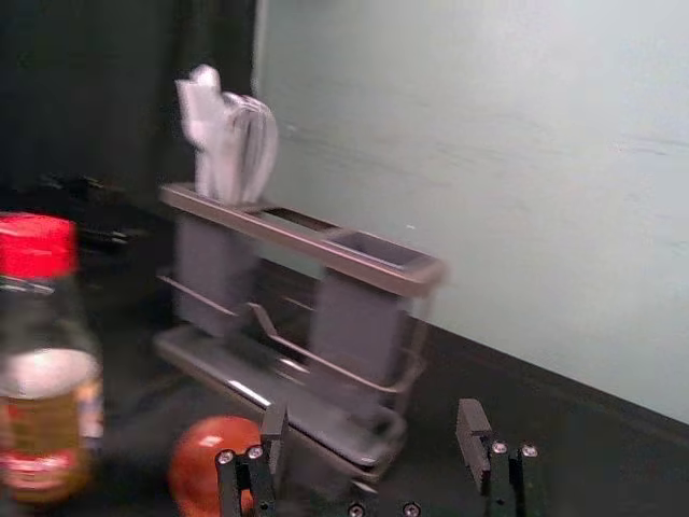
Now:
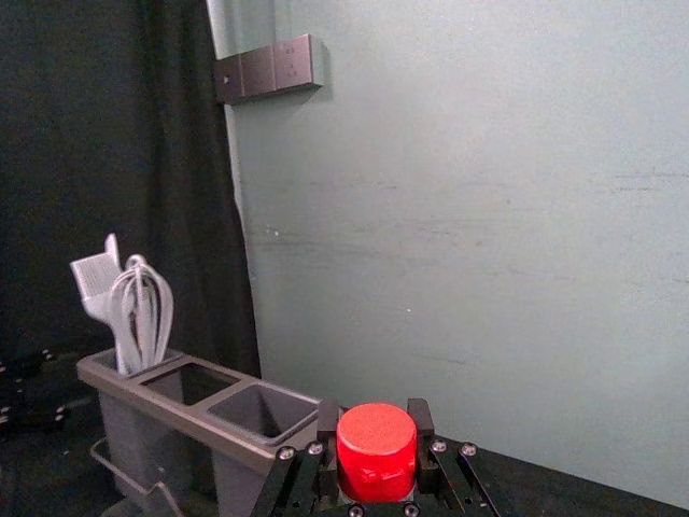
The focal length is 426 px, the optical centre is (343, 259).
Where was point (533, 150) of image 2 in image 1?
[572, 96]
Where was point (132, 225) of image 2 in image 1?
[144, 83]
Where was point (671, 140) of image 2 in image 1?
out of view
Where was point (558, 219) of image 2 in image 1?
[575, 166]
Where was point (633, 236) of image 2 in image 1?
[637, 195]
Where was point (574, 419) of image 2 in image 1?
[536, 345]
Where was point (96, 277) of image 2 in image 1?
[205, 104]
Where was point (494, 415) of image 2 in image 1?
[466, 333]
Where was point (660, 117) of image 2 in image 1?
out of view
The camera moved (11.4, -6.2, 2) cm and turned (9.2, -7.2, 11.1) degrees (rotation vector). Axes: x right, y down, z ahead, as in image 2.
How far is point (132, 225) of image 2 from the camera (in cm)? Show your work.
Match in image 1: (144, 83)
Lens distortion: small
Corrected for the turn = (144, 83) rotated by (-9.2, 7.2, -11.1) degrees = (192, 197)
Disparity in x = 192 - 132 = 60 px
Pixels from centre = 192 - 343 = -151 px
Depth = (focal length * move right - pixels from centre * move ahead) / disparity = (426 * 11.4 - (-151) * 2) / 60 = (4856.4 - (-302)) / 60 = 5158.4 / 60 = 86.0 cm
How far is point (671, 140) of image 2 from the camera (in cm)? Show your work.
Match in image 1: out of view, so can't triangulate
Depth by eye ~ 55.4 cm
